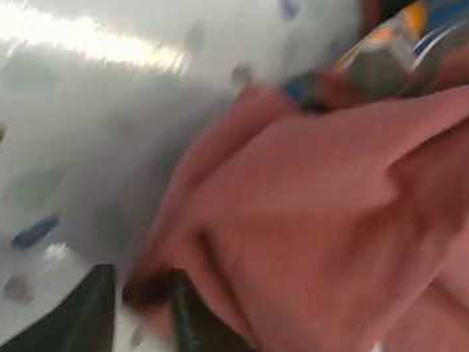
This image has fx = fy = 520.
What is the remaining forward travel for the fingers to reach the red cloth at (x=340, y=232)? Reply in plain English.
The approach depth from the fingertips to the red cloth at (x=340, y=232) is about 1.2 cm.
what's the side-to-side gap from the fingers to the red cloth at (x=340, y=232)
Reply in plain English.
The lateral offset of the red cloth at (x=340, y=232) from the gripper fingertips is 6.0 cm right.
